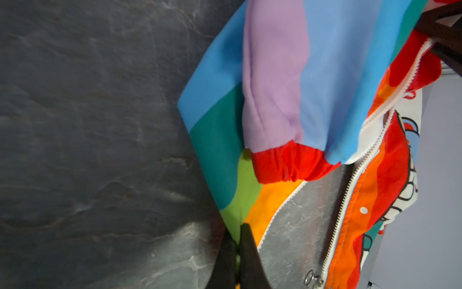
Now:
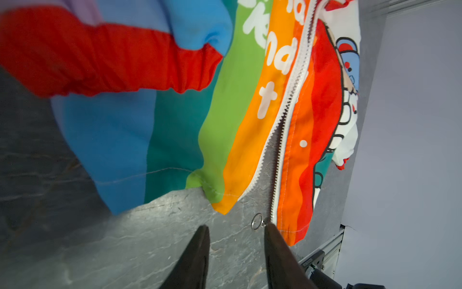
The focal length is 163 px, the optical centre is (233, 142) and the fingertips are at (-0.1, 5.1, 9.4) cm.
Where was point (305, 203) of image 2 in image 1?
[357, 265]
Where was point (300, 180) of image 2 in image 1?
[353, 243]
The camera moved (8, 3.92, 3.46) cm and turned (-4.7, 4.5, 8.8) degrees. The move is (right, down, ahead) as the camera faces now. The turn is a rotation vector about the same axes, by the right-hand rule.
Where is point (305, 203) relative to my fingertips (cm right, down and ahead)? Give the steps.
In image 1: (357, 265)
Lens distortion: small
With the camera's turn undone = (357, 265) rotated by (4.7, -4.5, -8.8) degrees = (347, 222)
Disparity in x = 347 - 305 = 42 px
Pixels from centre = 347 - 233 = 114 px
Depth = (focal length × move right - pixels from centre × move ahead) / disparity = (163 × 8 - 114 × 3.46) / 42 = (1304 - 394.44) / 42 = 909.56 / 42 = 21.7 cm
Right of the camera ≈ 9.5 cm
Down from the camera ≈ 7.6 cm
From the fingertips = (right, down, depth) - fingertips = (9.5, 7.6, 21.7) - (-0.1, 5.1, 9.4) = (9.6, 2.5, 12.3) cm
Between the fingers? no
